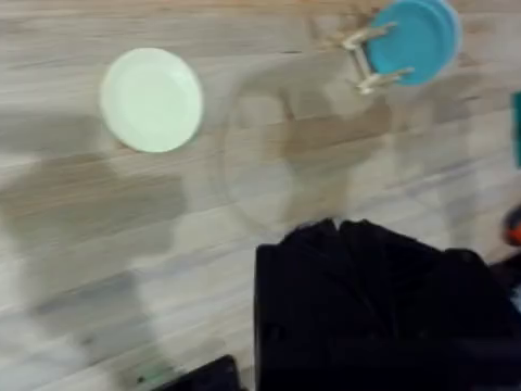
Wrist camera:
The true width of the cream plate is 11.7 cm.
